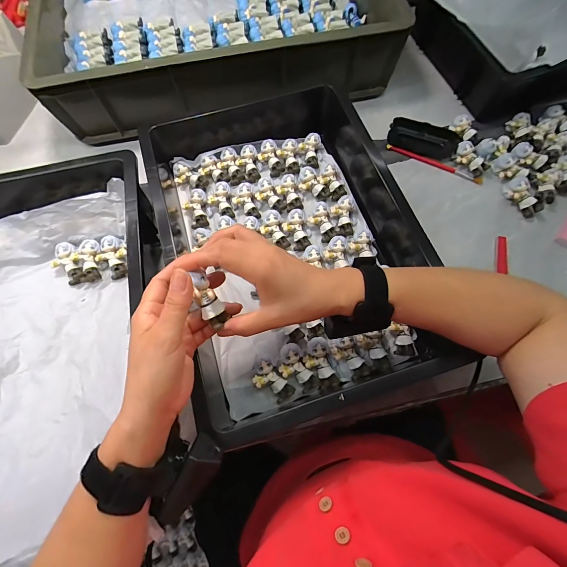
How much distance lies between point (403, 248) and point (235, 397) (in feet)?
0.994

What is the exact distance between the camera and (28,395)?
352 millimetres

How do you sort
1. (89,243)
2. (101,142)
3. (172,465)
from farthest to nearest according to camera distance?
(101,142)
(89,243)
(172,465)

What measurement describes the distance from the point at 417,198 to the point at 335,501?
430 mm

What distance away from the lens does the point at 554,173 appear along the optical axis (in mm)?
409

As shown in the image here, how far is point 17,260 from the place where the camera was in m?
0.408

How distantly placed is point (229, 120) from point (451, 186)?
379 mm

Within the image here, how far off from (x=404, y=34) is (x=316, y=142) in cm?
19.7

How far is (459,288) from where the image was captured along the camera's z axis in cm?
26.1

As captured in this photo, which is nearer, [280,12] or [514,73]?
[514,73]

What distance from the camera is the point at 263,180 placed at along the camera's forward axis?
447 mm

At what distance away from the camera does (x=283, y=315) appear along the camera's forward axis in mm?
261

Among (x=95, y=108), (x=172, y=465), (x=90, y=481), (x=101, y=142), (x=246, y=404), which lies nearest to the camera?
(x=90, y=481)

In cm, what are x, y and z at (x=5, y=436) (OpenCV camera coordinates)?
(-31.8, 17.5, 33.5)

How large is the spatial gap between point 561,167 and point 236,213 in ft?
1.536

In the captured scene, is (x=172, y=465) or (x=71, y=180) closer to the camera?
(x=172, y=465)

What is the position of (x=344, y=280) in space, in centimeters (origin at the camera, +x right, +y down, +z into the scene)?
(5.7, -0.2, 26.9)

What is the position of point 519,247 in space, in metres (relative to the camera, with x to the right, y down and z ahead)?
(0.324, -0.049, 0.401)

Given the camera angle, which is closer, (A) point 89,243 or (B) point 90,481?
(B) point 90,481

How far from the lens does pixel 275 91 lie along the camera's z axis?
0.481 meters

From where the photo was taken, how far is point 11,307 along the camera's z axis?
392mm

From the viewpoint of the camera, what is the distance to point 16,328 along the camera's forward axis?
0.382m

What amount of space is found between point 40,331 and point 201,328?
0.831 feet
